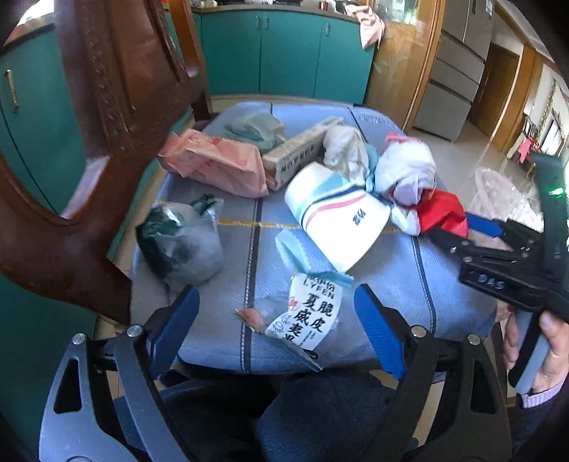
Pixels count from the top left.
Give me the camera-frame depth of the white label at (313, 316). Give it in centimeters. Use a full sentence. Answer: The camera sees the white label at (313, 316) at a depth of 10.4 cm.
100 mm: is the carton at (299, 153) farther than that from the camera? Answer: Yes.
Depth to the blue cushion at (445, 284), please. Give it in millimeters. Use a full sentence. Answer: The distance from the camera to the blue cushion at (445, 284) is 168 mm.
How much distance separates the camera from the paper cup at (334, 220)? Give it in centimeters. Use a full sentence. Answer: Relative to the camera, the paper cup at (334, 220) sits at a depth of 17.2 cm.
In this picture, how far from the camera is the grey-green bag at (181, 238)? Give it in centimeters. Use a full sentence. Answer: The distance between the lens and the grey-green bag at (181, 238) is 13.4 cm.
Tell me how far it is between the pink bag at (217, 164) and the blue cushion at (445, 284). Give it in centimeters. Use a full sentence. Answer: The blue cushion at (445, 284) lies at a distance from the pink bag at (217, 164) of about 26.4 cm.
